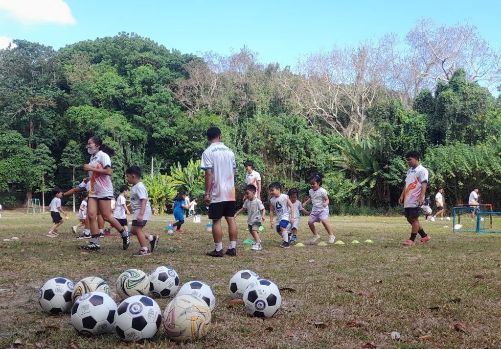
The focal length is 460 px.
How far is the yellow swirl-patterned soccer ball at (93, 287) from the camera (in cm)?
433.2
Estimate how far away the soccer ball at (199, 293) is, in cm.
406.2
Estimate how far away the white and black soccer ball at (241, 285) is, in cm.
464.5
